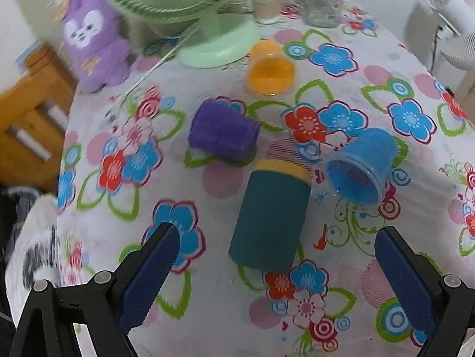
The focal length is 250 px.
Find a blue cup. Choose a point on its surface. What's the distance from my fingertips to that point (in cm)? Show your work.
Where the fingertips would meet: at (274, 219), depth ≈ 13.1 cm
Blue cup: at (361, 166), depth ≈ 23.1 cm
Ahead = object depth − fingertip depth = 23.1 − 13.1 = 10.0 cm
Right of the fingertips ≈ 8.3 cm
Down from the fingertips ≈ -2.3 cm
Straight-line distance = √(ahead² + right² + down²) = √(10.0² + 8.3² + (-2.3)²) = 13.2 cm
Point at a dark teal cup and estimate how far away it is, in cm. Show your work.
Position in the image: (271, 215)
Edge pixels: (257, 270), (284, 172)
Size in pixels = √((284 − 257)² + (270 − 172)²) = 102 px
Real size ≈ 10.1 cm
Distance from the camera = focal length × real size ÷ size in pixels = 250 × 10.1 ÷ 102 = 24.8 cm
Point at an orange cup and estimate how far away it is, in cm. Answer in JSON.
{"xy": [271, 69], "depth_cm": 35.6}
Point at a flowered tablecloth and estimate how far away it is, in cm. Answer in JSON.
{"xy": [417, 65], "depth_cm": 41.2}
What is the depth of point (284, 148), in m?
0.333
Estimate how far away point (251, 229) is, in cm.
23.0
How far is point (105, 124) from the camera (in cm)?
37.8
